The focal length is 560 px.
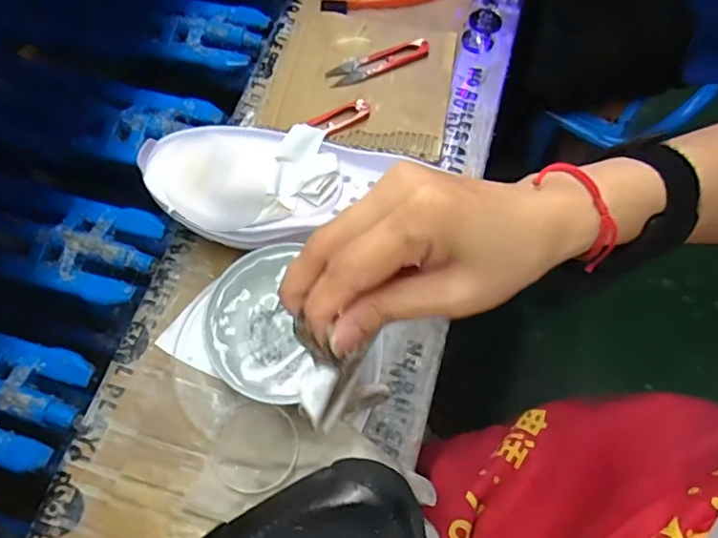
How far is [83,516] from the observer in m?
0.37

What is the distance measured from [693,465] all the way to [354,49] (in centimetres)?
45.0

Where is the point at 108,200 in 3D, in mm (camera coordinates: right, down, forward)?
(-236, -64, 518)

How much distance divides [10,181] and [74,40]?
0.23 metres

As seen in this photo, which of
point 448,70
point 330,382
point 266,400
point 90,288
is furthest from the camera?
point 448,70

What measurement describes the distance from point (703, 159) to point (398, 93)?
0.945ft

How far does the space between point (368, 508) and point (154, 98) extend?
1.561 feet

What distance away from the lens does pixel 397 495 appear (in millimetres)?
261

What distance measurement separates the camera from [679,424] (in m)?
0.44

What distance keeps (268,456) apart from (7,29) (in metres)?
0.60

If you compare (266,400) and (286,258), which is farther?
(286,258)

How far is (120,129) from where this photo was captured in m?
0.55

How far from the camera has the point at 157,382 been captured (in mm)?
407

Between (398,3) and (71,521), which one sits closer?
(71,521)

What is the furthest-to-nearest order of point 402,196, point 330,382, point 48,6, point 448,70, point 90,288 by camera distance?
point 48,6 > point 448,70 > point 90,288 > point 330,382 > point 402,196

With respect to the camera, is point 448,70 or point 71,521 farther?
point 448,70

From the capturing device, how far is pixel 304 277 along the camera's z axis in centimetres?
25.1

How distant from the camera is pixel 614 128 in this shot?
0.79 metres

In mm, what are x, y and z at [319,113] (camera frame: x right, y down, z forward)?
(-36, -143, 509)

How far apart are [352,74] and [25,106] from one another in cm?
33.9

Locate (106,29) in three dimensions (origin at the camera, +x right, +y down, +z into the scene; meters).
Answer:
(-0.304, -0.289, 0.663)

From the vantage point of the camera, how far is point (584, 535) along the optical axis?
1.281 feet

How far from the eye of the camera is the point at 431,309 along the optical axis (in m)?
0.24
